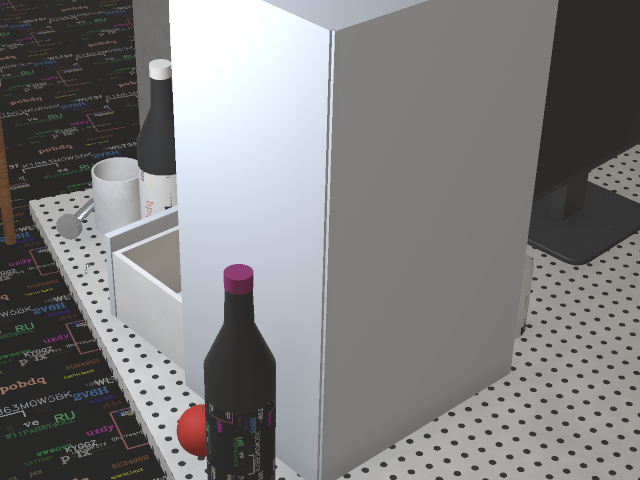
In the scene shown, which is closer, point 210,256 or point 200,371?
point 210,256

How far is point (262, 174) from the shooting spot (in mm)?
1290

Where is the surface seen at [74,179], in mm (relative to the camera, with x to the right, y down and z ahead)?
(-694, -171, 3537)

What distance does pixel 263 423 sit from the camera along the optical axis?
1324mm

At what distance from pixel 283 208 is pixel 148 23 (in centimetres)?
190.7

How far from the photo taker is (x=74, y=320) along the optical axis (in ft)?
9.71

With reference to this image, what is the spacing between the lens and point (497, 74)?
1.33 meters

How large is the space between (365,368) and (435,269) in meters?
0.14

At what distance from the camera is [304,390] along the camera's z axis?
1373 mm

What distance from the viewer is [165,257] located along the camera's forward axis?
5.548 ft

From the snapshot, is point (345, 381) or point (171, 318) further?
point (171, 318)

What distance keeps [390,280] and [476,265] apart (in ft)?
0.49

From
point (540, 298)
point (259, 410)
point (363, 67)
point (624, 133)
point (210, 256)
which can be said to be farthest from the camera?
point (624, 133)

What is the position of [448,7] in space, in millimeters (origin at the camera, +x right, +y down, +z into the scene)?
(126, -228, 1227)

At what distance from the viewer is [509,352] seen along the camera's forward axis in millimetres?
1592

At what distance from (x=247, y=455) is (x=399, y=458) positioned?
0.22 m

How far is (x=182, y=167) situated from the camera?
1.40m
